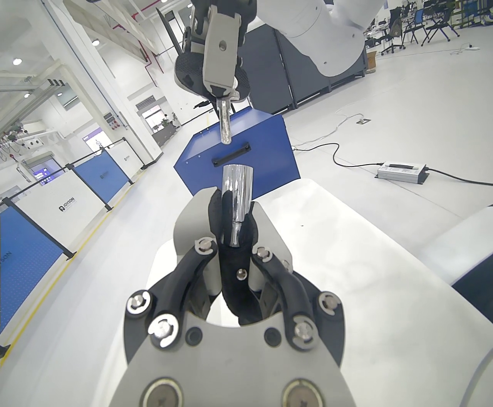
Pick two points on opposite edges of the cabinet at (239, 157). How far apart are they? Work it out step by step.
Physical size ≈ 40.3 cm
Endpoints: (184, 183), (288, 136)
Size in pixels = √((288 - 184)² + (183 - 136)²) = 114 px
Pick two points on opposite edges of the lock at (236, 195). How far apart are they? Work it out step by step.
Physical size ≈ 4.1 cm
Endpoints: (235, 231), (238, 164)
Size in pixels = √((238 - 235)² + (231 - 164)²) = 67 px
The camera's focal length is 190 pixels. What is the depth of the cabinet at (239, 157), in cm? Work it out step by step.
Distance = focal length · physical size / size in pixels = 190 · 40.3 / 114 = 67.2 cm
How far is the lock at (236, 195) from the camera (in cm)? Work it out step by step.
Distance = focal length · physical size / size in pixels = 190 · 4.1 / 67 = 11.6 cm
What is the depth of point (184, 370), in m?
0.051
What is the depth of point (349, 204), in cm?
126.2
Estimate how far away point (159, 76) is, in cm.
635.6
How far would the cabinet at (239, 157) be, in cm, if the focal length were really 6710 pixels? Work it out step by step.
Distance = focal length · physical size / size in pixels = 6710 · 40.3 / 114 = 2372.0 cm
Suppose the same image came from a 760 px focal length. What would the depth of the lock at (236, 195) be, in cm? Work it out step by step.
Distance = focal length · physical size / size in pixels = 760 · 4.1 / 67 = 46.5 cm
